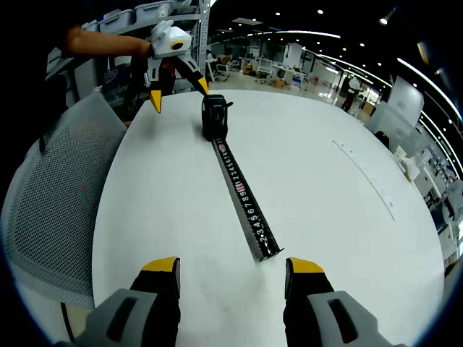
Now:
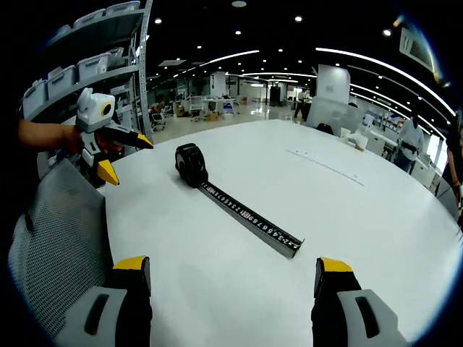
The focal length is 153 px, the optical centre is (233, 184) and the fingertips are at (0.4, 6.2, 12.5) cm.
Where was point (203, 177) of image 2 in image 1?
[222, 133]
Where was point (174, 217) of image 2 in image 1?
[173, 164]
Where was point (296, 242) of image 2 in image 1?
[273, 246]
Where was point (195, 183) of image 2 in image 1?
[211, 136]
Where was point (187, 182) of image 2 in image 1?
[203, 132]
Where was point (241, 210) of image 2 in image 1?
[238, 180]
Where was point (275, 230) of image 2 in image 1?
[259, 220]
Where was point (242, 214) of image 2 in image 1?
[237, 185]
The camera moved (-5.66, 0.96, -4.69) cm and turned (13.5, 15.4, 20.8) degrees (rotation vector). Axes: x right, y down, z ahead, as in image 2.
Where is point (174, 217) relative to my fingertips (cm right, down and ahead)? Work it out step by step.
Same point in image 1: (173, 164)
Lens distortion: small
Without the rotation = (173, 164) rotated by (-13.5, -15.4, -20.8) degrees = (121, 235)
Shift in x = 121 - 174 = -53 px
Pixels from centre = 121 - 233 = -112 px
Depth = (focal length × move right - pixels from centre × move ahead) / shift = (153 × (-5.66) - (-112) × (-4.69)) / (-53) = (-865.98 - 525.28) / (-53) = -1391.26 / (-53) = 26.3 cm
Right of the camera ≈ -10.8 cm
Down from the camera ≈ 6.1 cm
From the fingertips = (right, down, depth) - fingertips = (-10.8, 6.1, 26.3) - (0.4, 6.2, 12.5) = (-11.2, -0.1, 13.8) cm
Between the fingers? no
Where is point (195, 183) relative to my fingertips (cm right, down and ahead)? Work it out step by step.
Same point in image 1: (211, 136)
Lens distortion: small
Without the rotation = (211, 136) rotated by (-13.5, -15.4, -20.8) degrees = (158, 189)
Shift in x = 158 - 195 = -37 px
Pixels from centre = 158 - 233 = -75 px
Depth = (focal length × move right - pixels from centre × move ahead) / shift = (153 × (-5.66) - (-75) × (-4.69)) / (-37) = (-865.98 - 351.75) / (-37) = -1217.73 / (-37) = 32.9 cm
Right of the camera ≈ -8.4 cm
Down from the camera ≈ -0.3 cm
From the fingertips = (right, down, depth) - fingertips = (-8.4, -0.3, 32.9) - (0.4, 6.2, 12.5) = (-8.8, -6.5, 20.4) cm
Between the fingers? no
